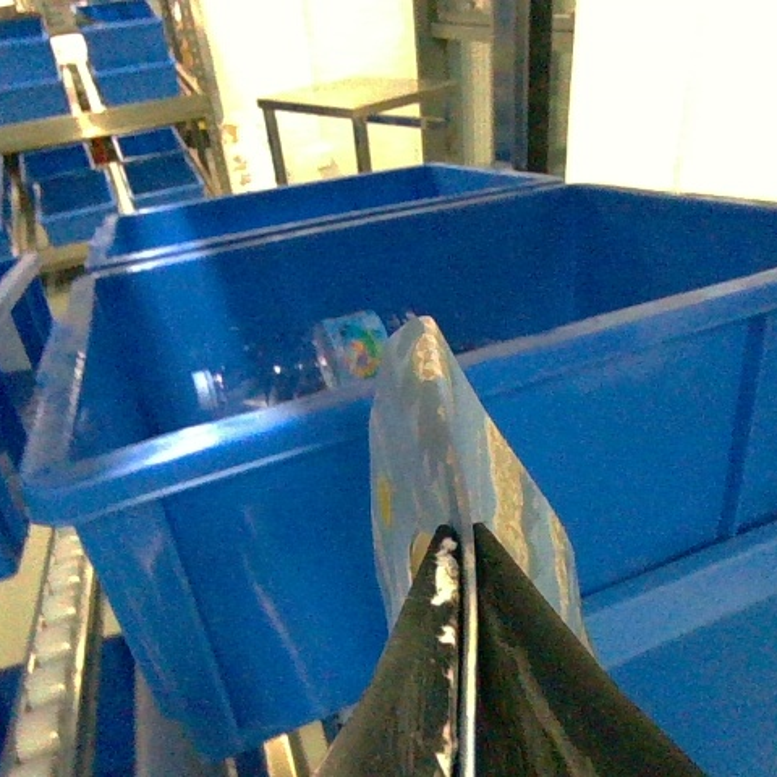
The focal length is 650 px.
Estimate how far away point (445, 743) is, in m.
0.061
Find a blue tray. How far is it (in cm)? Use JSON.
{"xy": [758, 646], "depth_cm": 34.5}
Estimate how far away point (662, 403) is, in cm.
31.9
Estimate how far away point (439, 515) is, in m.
0.106
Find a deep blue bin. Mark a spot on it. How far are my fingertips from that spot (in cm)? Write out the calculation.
Where the fingertips would meet: at (460, 548), depth ≈ 10.0 cm
Deep blue bin: at (217, 222), depth ≈ 85.2 cm
Forward = object depth - fingertip depth = 85.2 - 10.0 = 75.2 cm
Right of the fingertips ≈ -25.3 cm
Down from the fingertips ≈ -25.7 cm
Distance = √(forward² + right² + down²) = √(75.2² + (-25.3)² + (-25.7)²) = 83.4 cm
